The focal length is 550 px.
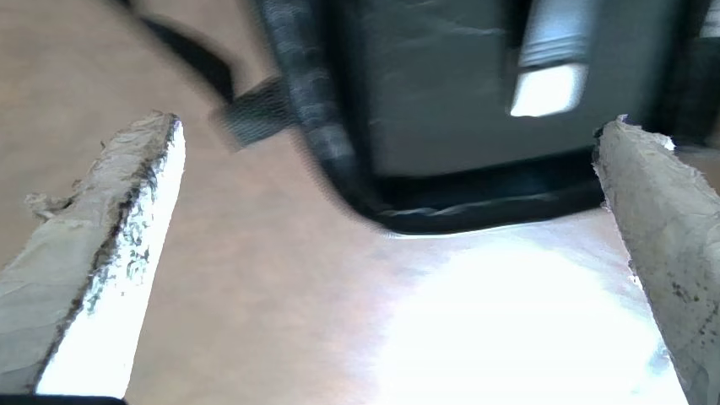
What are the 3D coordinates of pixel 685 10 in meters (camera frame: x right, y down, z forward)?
(0.157, -0.093, 0.261)

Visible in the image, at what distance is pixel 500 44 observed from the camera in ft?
0.81

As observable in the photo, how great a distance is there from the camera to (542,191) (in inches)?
10.98

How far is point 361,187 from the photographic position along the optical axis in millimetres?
269

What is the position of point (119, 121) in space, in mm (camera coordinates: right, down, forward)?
(-166, -56, 368)

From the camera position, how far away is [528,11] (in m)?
0.24

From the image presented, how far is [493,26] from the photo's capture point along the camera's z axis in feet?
0.79

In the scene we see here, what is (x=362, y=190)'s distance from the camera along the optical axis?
269mm

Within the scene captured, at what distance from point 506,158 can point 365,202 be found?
7.9 cm

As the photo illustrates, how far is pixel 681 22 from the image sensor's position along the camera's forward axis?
0.27 metres

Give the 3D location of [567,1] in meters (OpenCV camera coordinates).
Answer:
(0.091, -0.088, 0.237)

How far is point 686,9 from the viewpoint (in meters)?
0.26

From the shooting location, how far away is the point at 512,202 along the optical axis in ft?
0.91
